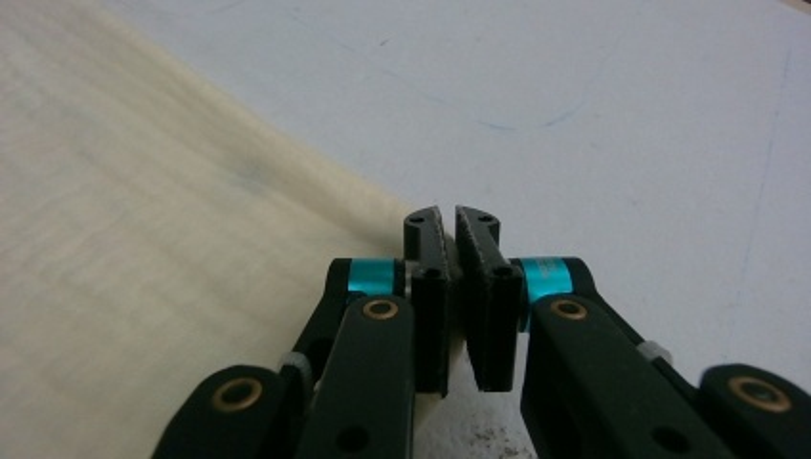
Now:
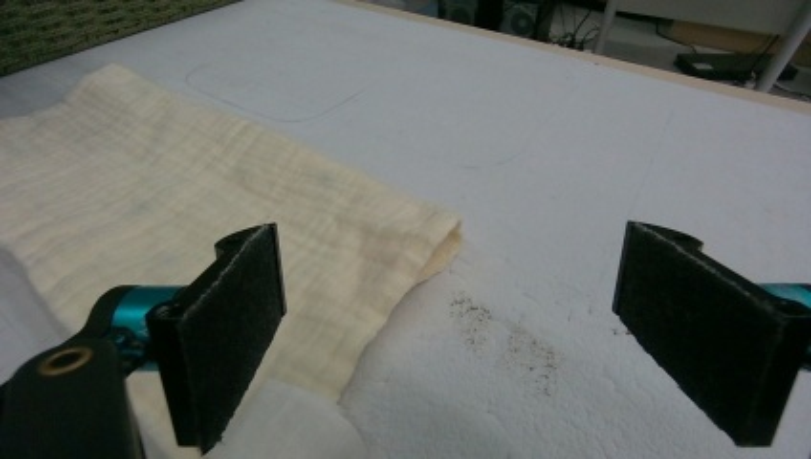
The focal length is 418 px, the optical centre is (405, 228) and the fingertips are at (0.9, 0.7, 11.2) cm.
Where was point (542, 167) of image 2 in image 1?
[613, 138]
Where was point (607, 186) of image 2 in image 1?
[712, 186]
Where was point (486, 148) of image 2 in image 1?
[525, 90]
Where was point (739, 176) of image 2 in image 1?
out of view
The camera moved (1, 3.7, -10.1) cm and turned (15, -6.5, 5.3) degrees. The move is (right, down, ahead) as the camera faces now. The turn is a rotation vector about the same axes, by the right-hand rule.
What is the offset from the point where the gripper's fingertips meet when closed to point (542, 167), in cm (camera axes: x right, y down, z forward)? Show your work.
Match in image 1: (613, 138)
Lens distortion: small
With the camera's turn undone = (613, 138) rotated by (-15, 6.5, -5.3) degrees = (664, 225)
Parallax in x = 664 - 542 = 122 px
Pixels from centre = 664 - 405 = 259 px
Depth = (focal length * move right - pixels from centre * move ahead) / parallax = (418 * 1 - 259 * (-10.1)) / 122 = (418 - (-2615.9)) / 122 = 3033.9 / 122 = 24.9 cm
Right of the camera = (x - centre x) * depth / focal length = (542 - 405) * 24.9 / 418 = 8.2 cm
Down from the camera = (y - centre y) * depth / focal length = (167 - 228) * 24.9 / 418 = -3.6 cm
From the fingertips = (right, down, depth) - fingertips = (8.2, -3.6, 24.9) - (0.9, 0.7, 11.2) = (7.3, -4.3, 13.7) cm
Between the fingers? no
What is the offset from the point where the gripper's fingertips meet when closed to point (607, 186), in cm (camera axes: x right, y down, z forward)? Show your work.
Match in image 1: (712, 186)
Lens distortion: small
With the camera's turn undone = (712, 186) rotated by (-15, 6.5, -5.3) degrees = (791, 264)
Parallax in x = 791 - 607 = 184 px
Pixels from centre = 791 - 405 = 386 px
Depth = (focal length * move right - pixels from centre * move ahead) / parallax = (418 * 1 - 386 * (-10.1)) / 184 = (418 - (-3898.6)) / 184 = 4316.6 / 184 = 23.5 cm
Right of the camera = (x - centre x) * depth / focal length = (607 - 405) * 23.5 / 418 = 11.4 cm
Down from the camera = (y - centre y) * depth / focal length = (186 - 228) * 23.5 / 418 = -2.4 cm
From the fingertips = (right, down, depth) - fingertips = (11.4, -2.4, 23.5) - (0.9, 0.7, 11.2) = (10.5, -3.1, 12.3) cm
Between the fingers? no
